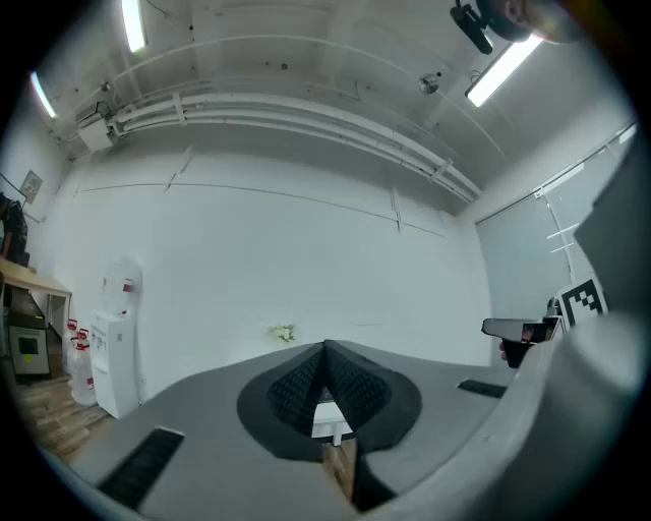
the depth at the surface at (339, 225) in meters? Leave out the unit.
1.44
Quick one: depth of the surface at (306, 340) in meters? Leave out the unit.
1.07
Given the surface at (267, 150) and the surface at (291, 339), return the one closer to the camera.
surface at (291, 339)
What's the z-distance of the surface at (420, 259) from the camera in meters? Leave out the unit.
1.60
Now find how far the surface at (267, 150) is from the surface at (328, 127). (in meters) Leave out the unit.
0.79
